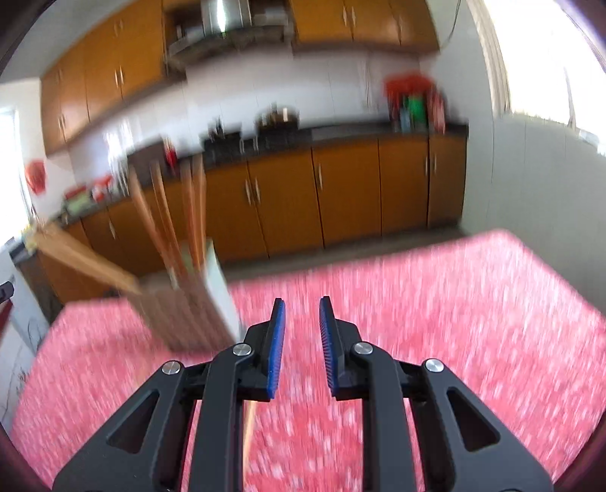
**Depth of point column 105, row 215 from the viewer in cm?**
129

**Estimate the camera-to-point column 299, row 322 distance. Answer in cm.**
34

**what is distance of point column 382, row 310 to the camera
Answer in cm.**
33

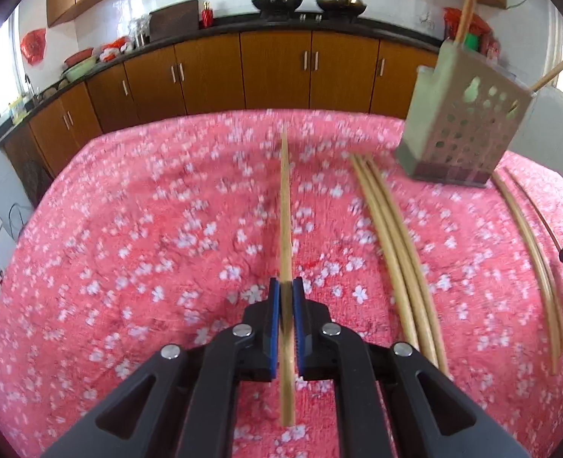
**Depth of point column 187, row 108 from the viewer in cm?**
123

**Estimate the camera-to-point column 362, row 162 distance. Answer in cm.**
21

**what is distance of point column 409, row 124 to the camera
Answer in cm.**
20

